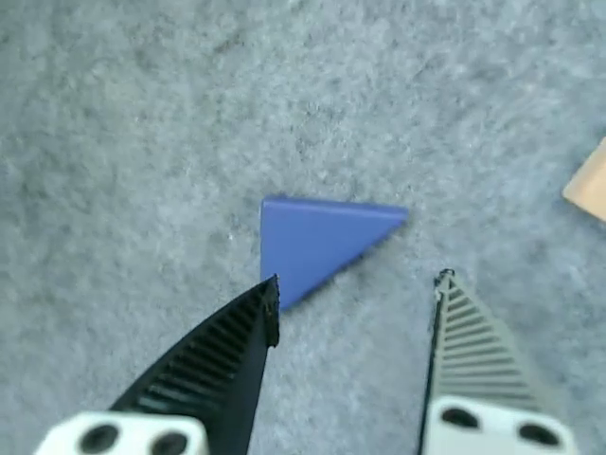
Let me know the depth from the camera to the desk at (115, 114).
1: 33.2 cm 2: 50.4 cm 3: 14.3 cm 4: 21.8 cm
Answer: 3
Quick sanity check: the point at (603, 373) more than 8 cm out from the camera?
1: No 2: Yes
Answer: 2
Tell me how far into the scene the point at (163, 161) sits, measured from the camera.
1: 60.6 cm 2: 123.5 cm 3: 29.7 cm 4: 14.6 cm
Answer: 4
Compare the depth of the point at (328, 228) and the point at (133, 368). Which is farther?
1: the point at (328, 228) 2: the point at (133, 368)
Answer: 2
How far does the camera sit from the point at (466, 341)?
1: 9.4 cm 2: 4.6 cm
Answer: 1
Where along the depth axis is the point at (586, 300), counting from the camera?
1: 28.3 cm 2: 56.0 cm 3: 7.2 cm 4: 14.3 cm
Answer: 4
